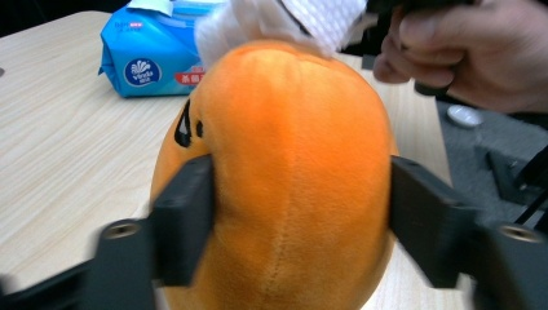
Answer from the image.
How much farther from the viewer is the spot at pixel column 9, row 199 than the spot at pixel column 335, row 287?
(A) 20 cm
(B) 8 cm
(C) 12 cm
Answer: (C) 12 cm
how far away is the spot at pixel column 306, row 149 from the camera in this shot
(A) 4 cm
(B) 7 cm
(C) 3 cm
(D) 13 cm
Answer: (B) 7 cm
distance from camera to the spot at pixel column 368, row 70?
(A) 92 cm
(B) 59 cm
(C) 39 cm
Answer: (C) 39 cm
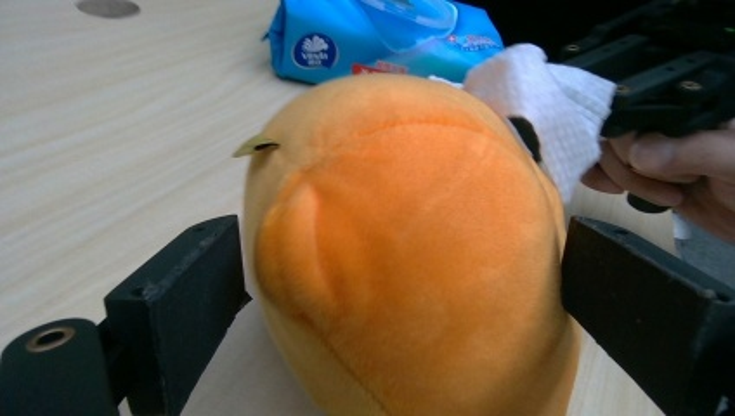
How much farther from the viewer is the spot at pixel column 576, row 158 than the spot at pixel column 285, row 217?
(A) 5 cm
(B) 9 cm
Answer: (A) 5 cm
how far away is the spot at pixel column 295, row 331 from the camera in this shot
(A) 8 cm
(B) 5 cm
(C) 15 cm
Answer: (A) 8 cm
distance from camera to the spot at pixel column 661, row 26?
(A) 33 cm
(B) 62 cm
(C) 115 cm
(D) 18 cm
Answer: (D) 18 cm
